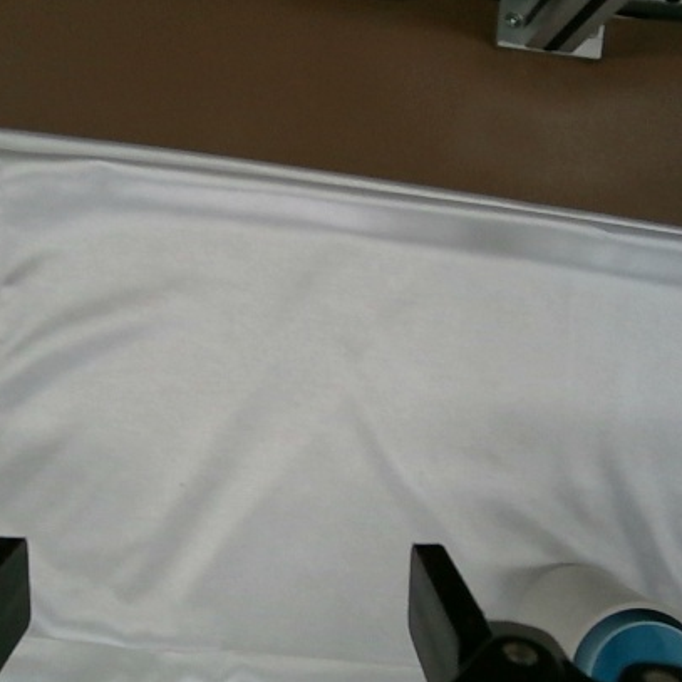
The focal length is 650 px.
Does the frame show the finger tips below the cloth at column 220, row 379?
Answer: Yes.
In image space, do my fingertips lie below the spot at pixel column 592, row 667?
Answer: No.
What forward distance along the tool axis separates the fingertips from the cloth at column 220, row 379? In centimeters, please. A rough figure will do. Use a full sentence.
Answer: To be level with the cloth, the gripper must still advance 32 centimeters.
